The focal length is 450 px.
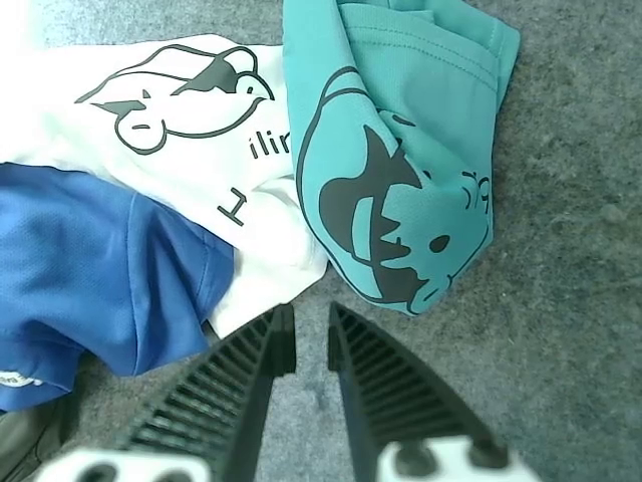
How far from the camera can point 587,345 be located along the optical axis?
0.839 ft

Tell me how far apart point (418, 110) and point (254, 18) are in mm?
141

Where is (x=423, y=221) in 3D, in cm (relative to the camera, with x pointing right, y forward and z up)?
(4.5, 19.6, 0.9)

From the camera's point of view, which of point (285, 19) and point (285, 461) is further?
point (285, 461)

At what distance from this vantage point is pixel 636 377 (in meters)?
0.25

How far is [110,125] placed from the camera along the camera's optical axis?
0.25 meters

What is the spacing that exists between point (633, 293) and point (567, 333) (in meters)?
0.04

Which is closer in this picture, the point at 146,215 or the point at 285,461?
the point at 146,215

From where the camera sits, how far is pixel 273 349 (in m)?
0.12

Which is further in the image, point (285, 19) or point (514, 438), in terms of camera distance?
point (514, 438)

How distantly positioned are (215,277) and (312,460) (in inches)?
4.89

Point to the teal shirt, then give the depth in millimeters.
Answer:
[402,180], 187 millimeters

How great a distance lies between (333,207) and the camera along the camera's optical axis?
0.21 m

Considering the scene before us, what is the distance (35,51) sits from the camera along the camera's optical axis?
299 millimetres

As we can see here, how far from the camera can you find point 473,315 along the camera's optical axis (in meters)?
0.26

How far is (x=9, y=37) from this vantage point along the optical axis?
0.31 m

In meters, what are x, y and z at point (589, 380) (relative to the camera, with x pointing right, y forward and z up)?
(0.152, 0.255, -0.077)

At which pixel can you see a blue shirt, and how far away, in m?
(91, 280), 0.235 m

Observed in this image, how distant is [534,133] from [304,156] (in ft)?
0.46

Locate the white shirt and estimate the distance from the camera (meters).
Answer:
(180, 131), 0.252 meters
